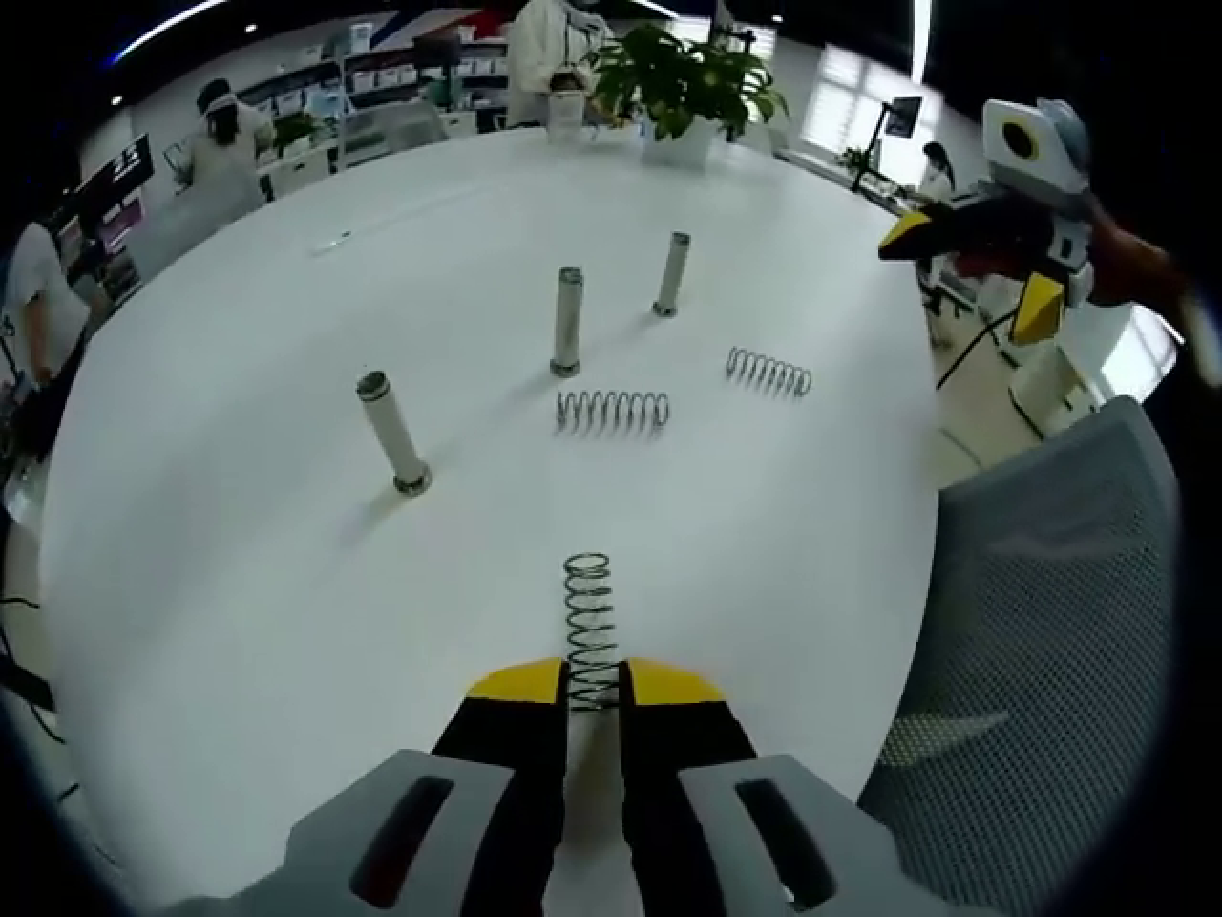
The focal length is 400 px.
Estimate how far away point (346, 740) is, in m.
0.098
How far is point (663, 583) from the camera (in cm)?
14.8
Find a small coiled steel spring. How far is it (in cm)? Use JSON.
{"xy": [579, 409], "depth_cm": 19.3}
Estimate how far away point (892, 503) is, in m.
0.184
